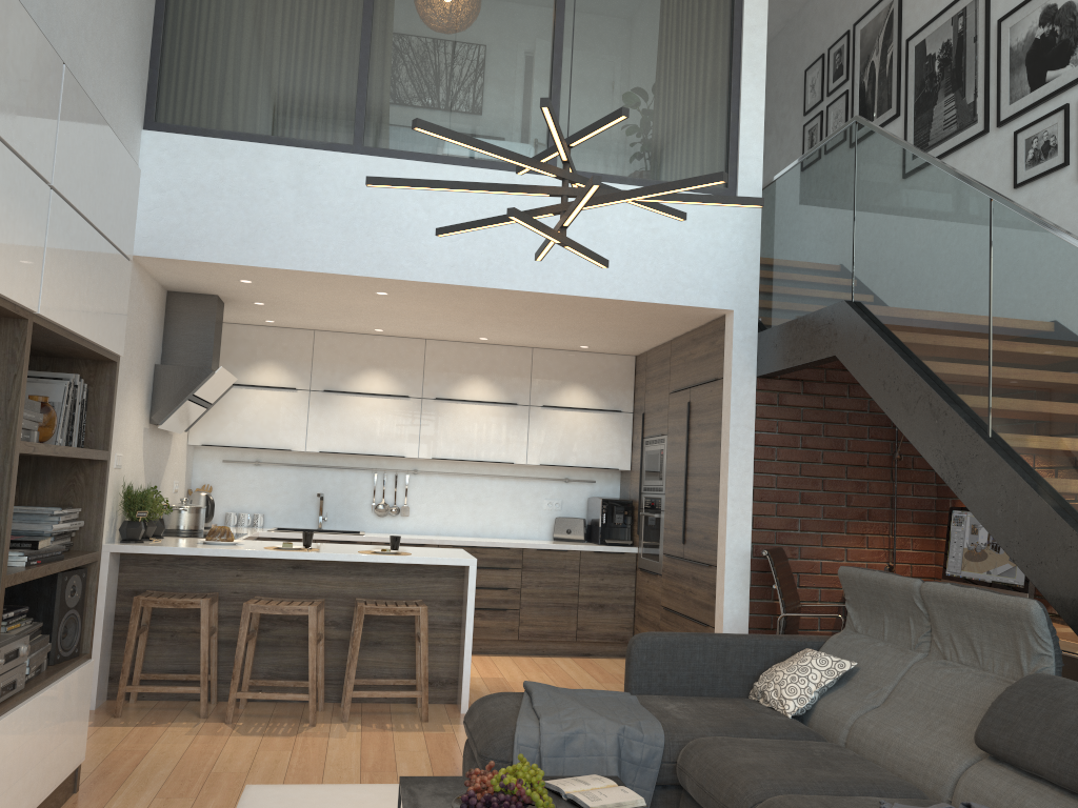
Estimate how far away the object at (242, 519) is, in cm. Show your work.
Endpoints: (224, 519), (263, 521)
True span ≈ 30.6 cm
Apparent span = √((263 - 224)² + (521 - 519)²) = 39 px
Focal length ≈ 930 px
Distance from the camera = focal length × true span / apparent span = 930 × 30.6 / 39 = 729.7 cm
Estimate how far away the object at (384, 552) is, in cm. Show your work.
Endpoints: (358, 551), (410, 553)
True span ≈ 29.7 cm
Apparent span = √((410 - 358)² + (553 - 551)²) = 52 px
Distance from the camera = focal length × true span / apparent span = 930 × 29.7 / 52 = 531.2 cm
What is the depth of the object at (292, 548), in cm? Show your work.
Endpoints: (264, 547), (319, 549)
True span ≈ 31.5 cm
Apparent span = √((319 - 264)² + (549 - 547)²) = 55 px
Distance from the camera = focal length × true span / apparent span = 930 × 31.5 / 55 = 532.6 cm
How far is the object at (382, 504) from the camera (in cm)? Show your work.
Endpoints: (384, 472), (384, 516)
True span ≈ 35.2 cm
Apparent span = 516 - 472 = 44 px
Distance from the camera = focal length × true span / apparent span = 930 × 35.2 / 44 = 744.0 cm
